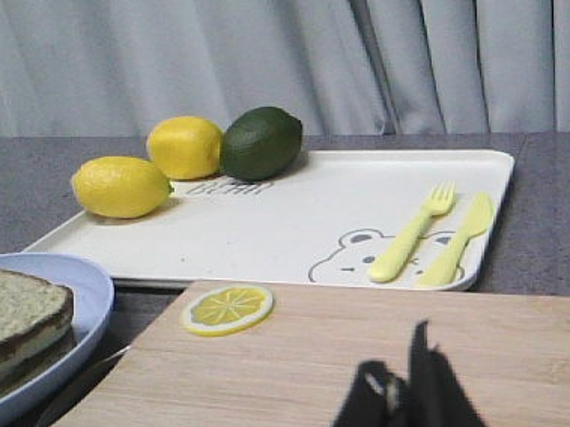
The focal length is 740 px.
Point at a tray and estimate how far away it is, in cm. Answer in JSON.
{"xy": [313, 224], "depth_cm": 63.0}
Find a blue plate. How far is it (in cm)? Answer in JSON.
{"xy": [92, 287], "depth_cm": 52.1}
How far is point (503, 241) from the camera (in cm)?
57.0
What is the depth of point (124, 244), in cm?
63.3
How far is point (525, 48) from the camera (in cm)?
75.8
